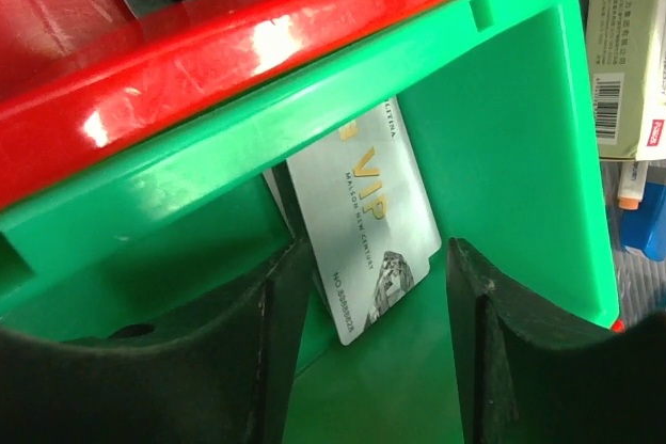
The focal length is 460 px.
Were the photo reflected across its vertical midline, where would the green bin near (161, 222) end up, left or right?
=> right
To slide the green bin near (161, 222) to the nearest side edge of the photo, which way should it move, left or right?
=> left
